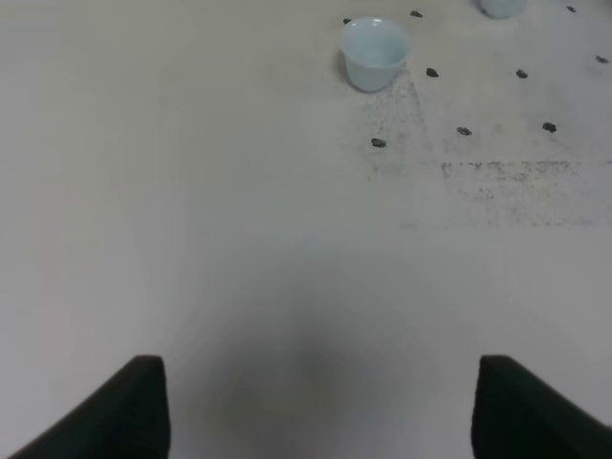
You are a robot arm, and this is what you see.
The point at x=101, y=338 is 0 millimeters above the table.
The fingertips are 209 millimeters off the table.
